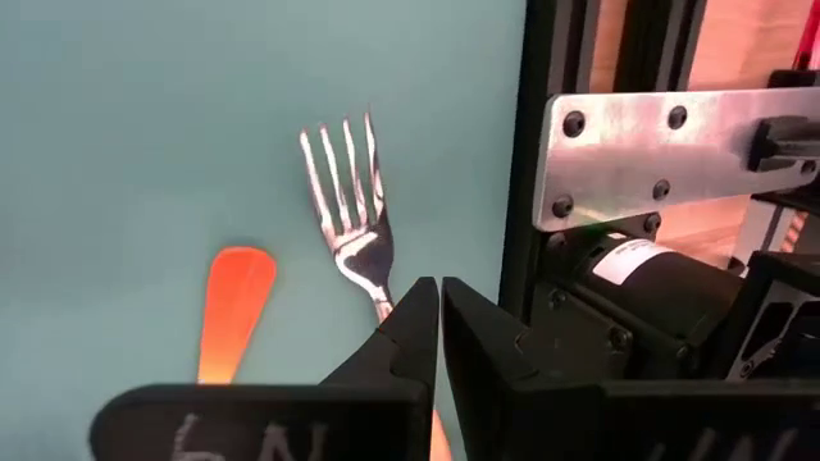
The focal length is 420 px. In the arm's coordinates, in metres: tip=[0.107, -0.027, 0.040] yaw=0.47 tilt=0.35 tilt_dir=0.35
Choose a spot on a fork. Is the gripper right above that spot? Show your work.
Fork: at (368, 252)
Where the gripper would land: (388, 225)
Error right in the image ≈ -0.008 m
Error up in the image ≈ -0.009 m
Image right, in the arm's axes = (cos(yaw), sin(yaw)) = (cos(0.47), sin(0.47)) = (0.892, 0.453)
Image up, in the arm's axes = (-sin(yaw), cos(yaw)) = (-0.453, 0.892)
Move = error right * image right + error up * image up = -0.008 * (0.892, 0.453) + (-0.009) * (-0.453, 0.892) = (-0.003, -0.012) m
Goal = tip + move = (0.107, -0.027) + (-0.003, -0.012) = (0.104, -0.039) m
Length of the move = sqrt((-0.003)^2 + (-0.012)^2) = 0.012 m
Lined up (within 0.02 m)? 0.012 < 0.02, so yes
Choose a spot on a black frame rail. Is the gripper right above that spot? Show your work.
Black frame rail: at (556, 77)
Where the gripper would land: (388, 225)
Error right in the image ≈ 0.061 m
Error up in the image ≈ 0.052 m
Image right, in the arm's axes = (cos(yaw), sin(yaw)) = (cos(0.47), sin(0.47)) = (0.892, 0.453)
Image up, in the arm's axes = (-sin(yaw), cos(yaw)) = (-0.453, 0.892)
Move = error right * image right + error up * image up = 0.061 * (0.892, 0.453) + 0.052 * (-0.453, 0.892) = (0.031, 0.074) m
Goal = tip + move = (0.107, -0.027) + (0.031, 0.074) = (0.138, 0.047) m
Length of the move = sqrt(0.031^2 + 0.074^2) = 0.080 m
Lined up (within 0.02 m)? 0.080 >= 0.02, so no
